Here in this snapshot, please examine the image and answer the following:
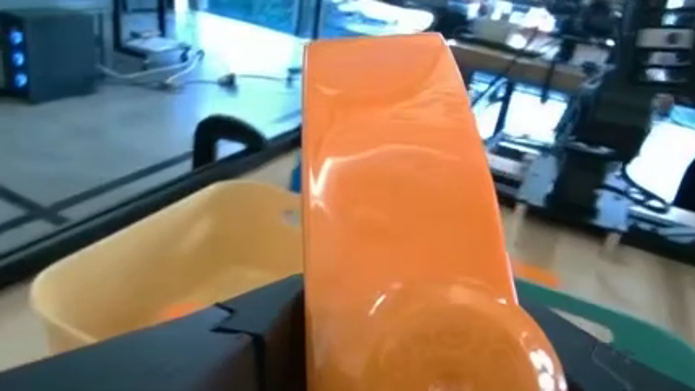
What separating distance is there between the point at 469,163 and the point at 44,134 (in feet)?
10.140

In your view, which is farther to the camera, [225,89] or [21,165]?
[225,89]

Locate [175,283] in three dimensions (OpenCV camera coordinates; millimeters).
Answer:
(-125, 64, 377)

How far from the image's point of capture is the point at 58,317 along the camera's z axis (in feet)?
0.911

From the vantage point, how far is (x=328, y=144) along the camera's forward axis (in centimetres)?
9.0

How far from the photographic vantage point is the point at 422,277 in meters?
0.076

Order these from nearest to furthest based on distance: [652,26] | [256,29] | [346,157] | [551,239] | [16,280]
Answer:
[346,157] → [16,280] → [652,26] → [551,239] → [256,29]

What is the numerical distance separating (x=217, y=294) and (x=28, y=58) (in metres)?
3.158

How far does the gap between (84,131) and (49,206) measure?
33.33 inches

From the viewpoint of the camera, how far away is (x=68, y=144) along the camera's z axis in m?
2.634

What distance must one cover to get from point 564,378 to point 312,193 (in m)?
0.045

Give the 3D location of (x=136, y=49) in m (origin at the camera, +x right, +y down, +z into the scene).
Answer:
(-1.566, -1.083, 3.881)

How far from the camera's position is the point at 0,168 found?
2303mm

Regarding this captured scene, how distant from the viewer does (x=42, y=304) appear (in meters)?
0.260

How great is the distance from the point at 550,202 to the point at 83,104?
3.206 m

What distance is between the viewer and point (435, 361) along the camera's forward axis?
60 millimetres

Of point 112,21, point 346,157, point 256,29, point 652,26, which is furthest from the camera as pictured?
point 256,29

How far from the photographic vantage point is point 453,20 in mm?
3379

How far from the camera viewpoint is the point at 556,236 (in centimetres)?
60.6

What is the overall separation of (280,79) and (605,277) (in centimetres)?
385.3

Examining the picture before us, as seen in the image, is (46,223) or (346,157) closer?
(346,157)

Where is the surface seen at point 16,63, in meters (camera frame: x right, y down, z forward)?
(-1.889, -0.752, 2.966)

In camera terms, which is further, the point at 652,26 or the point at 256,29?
the point at 256,29
